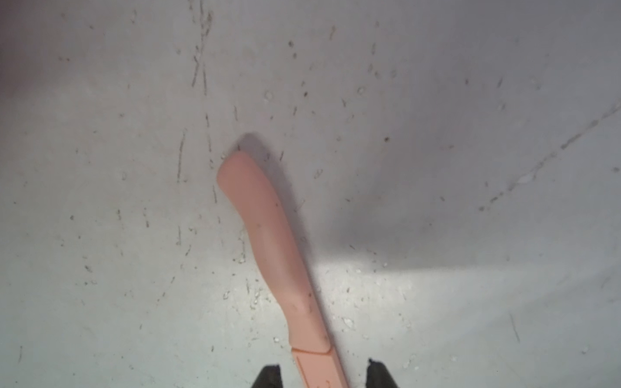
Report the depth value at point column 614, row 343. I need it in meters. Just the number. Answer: 0.114
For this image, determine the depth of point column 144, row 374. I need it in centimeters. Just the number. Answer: 15.7
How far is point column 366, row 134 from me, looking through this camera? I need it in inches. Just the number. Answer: 4.4
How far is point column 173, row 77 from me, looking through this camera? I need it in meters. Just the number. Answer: 0.118
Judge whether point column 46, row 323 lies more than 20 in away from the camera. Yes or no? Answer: no
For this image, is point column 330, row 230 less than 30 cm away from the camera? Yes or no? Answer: yes
